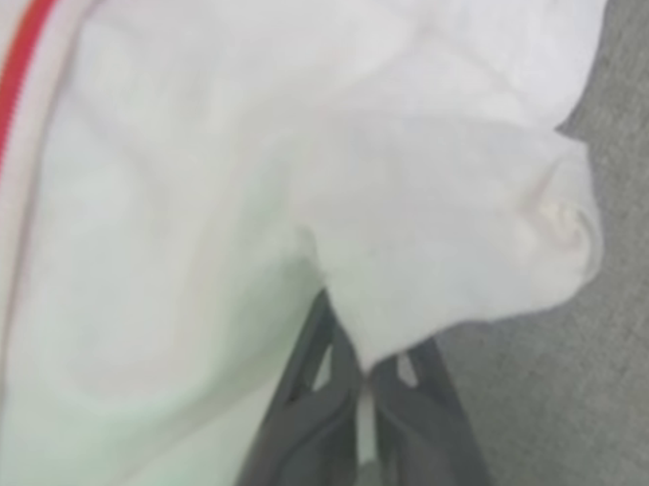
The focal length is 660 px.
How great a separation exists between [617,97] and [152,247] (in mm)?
94

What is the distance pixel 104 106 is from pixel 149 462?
6.3 centimetres

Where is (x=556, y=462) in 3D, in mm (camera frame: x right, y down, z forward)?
(44, 42, 122)

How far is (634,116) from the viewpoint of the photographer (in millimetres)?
127

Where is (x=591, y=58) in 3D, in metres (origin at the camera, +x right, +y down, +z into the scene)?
(0.053, -0.037, 0.126)

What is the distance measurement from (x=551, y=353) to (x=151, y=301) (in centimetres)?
7.4

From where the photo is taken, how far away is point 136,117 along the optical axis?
0.401ft

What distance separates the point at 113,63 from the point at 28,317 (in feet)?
0.154

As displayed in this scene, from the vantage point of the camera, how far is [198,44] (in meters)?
0.124

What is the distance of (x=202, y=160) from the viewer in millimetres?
122

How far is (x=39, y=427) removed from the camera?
0.377ft

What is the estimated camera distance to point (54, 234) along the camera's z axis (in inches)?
4.70

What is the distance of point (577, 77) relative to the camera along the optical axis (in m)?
0.126

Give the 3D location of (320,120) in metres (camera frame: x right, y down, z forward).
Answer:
(-0.001, -0.022, 0.121)

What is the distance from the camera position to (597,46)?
0.127 m

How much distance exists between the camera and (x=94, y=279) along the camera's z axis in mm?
118

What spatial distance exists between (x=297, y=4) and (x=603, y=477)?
0.108 meters

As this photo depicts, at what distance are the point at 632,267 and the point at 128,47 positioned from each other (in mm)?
104
